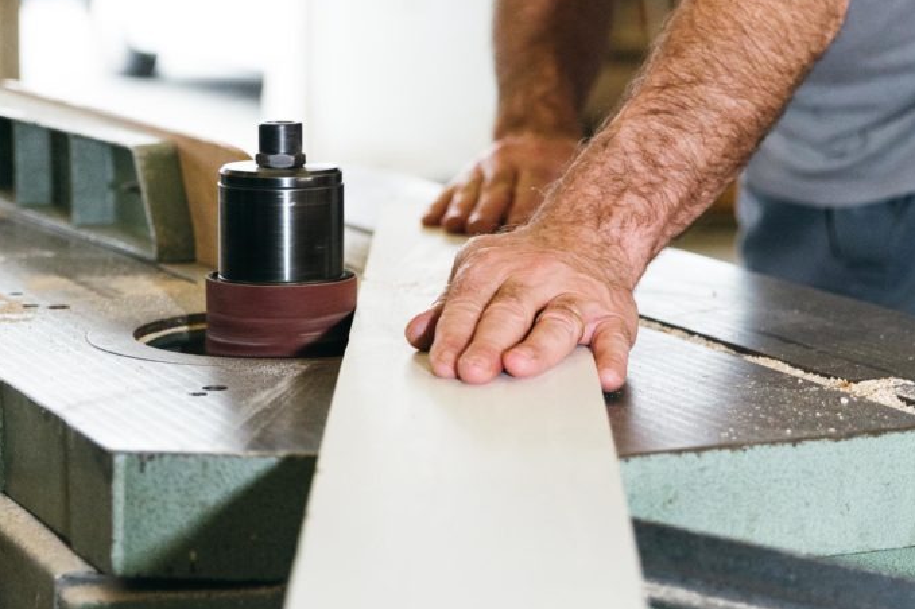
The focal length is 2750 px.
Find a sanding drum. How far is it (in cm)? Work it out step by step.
Location: (279, 256)
Endpoints: (275, 359), (282, 123)
Span in pixels = sqrt((282 - 275)^2 + (359 - 123)^2) = 236 px
Physical span ≈ 19.0 cm
Depth = focal length * physical span / span in pixels = 2750 * 19.0 / 236 = 221.4 cm
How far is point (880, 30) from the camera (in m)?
2.842
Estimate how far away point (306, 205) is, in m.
2.200
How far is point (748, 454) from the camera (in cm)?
195.1
